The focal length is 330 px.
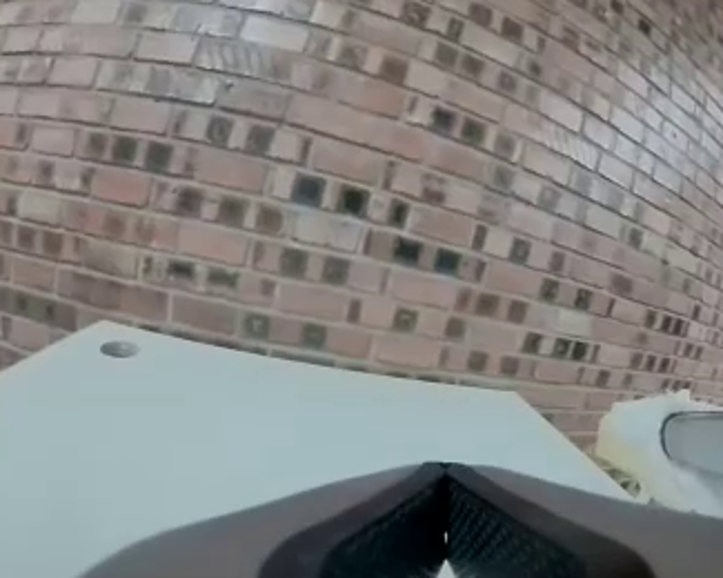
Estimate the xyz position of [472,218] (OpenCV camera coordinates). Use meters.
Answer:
(0.197, -0.129, 0.575)

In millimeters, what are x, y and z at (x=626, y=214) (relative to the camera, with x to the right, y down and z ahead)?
(587, -178, 597)

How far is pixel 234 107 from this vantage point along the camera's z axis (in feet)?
1.69

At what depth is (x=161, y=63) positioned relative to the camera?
48.9 centimetres

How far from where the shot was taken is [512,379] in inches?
25.17

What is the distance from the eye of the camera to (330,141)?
0.54 m

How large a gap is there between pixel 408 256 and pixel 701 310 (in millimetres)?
919

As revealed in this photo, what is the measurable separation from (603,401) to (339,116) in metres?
0.88

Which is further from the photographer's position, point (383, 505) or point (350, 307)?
point (350, 307)

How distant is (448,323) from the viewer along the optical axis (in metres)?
0.61

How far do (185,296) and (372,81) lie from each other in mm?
475

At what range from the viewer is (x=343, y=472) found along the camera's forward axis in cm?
32.4

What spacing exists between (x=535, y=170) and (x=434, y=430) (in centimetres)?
50.7

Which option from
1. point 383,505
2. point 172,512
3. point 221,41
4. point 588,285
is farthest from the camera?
point 588,285

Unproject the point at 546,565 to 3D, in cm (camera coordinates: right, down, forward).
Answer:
(3.7, 6.1, 5.2)

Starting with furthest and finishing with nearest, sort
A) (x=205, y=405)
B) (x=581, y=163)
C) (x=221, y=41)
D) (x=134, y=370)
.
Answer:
(x=581, y=163) > (x=221, y=41) > (x=134, y=370) > (x=205, y=405)

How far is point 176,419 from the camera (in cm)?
35.2

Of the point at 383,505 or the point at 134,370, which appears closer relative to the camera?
the point at 383,505

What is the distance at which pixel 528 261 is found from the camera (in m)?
0.60

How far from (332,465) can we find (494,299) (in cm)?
43.1

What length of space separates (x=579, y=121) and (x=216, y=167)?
2.264ft

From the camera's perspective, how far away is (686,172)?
59.1 cm

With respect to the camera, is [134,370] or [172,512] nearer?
[172,512]
